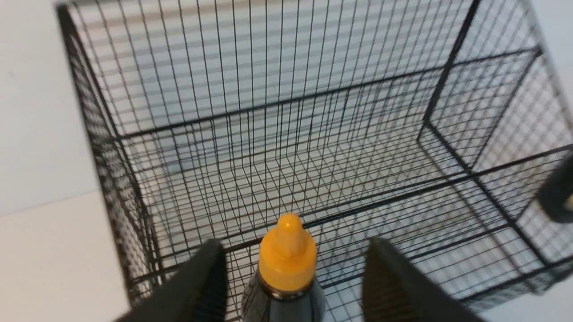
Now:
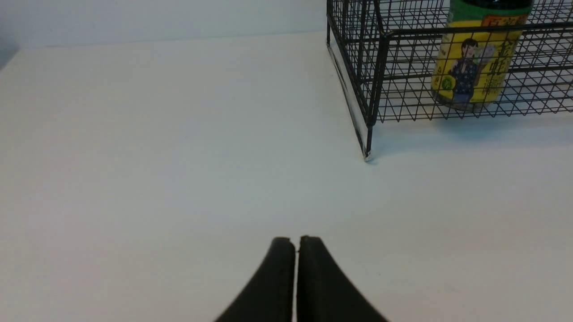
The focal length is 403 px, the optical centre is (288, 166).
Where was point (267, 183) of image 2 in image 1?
out of view
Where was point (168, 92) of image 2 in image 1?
out of view
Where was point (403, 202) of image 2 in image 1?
out of view
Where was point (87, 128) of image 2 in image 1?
out of view
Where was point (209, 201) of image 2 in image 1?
out of view
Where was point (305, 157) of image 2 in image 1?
out of view
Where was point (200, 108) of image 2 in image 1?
out of view
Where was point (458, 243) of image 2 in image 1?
out of view
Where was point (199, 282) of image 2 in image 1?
out of view
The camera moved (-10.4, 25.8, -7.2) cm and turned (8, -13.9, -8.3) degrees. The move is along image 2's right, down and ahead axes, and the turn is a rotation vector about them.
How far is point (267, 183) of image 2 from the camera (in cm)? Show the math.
In image 1: out of view, so can't triangulate
Depth by eye: about 34.2 cm
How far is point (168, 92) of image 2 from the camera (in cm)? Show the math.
In image 1: out of view, so can't triangulate
Depth by eye: about 44.8 cm
